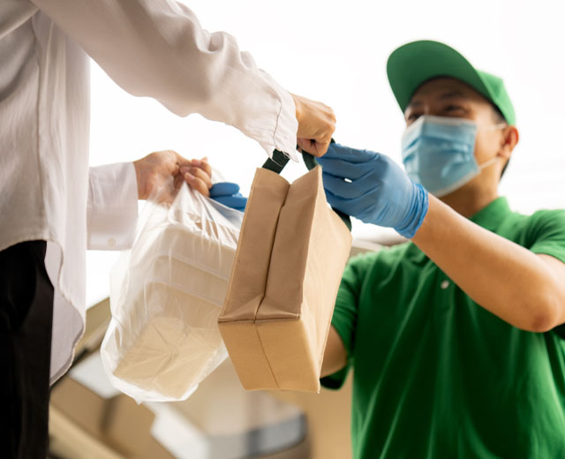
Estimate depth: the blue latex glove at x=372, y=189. approx. 105.2 centimeters
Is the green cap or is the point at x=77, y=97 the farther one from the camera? the green cap
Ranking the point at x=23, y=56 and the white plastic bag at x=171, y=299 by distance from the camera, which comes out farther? the white plastic bag at x=171, y=299
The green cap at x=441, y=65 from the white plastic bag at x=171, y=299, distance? approx. 69.2 centimeters
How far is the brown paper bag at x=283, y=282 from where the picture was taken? approx. 82.0 centimeters
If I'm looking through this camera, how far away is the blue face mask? approx. 132.5 centimeters
